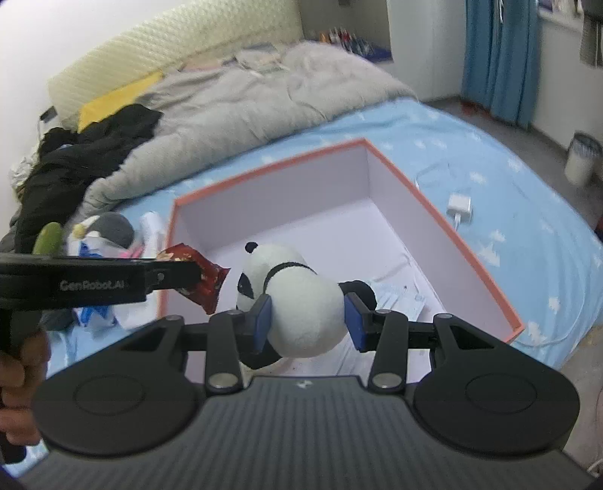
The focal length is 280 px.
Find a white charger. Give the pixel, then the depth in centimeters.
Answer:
[460, 205], 40.5 centimeters

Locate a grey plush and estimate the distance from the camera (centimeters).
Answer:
[111, 228], 42.1 centimeters

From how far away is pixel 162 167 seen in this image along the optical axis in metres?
0.587

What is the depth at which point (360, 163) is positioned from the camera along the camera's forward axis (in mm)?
426

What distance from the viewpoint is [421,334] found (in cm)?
8.3

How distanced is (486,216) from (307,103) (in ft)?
1.716

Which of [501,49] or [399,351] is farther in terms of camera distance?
[501,49]

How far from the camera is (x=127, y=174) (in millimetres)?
567

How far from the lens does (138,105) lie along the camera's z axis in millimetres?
806

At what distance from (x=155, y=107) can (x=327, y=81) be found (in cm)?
61.7

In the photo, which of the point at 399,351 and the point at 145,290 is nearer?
the point at 399,351

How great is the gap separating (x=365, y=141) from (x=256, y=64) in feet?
2.987

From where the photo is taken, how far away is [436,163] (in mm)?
520

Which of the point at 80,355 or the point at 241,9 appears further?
the point at 241,9

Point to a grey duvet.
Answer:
(241, 102)

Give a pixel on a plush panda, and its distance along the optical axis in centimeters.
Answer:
(298,302), 12.9 centimeters

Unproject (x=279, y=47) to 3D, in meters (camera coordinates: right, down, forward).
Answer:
(-0.157, -1.089, 1.379)

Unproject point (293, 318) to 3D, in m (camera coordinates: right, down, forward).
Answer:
(-0.006, 0.040, 0.126)

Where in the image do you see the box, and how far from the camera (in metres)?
(445, 222), 0.257 metres

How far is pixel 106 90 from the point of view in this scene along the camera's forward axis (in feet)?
4.352

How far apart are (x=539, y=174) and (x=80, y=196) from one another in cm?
213.1

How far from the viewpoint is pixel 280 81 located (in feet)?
2.752
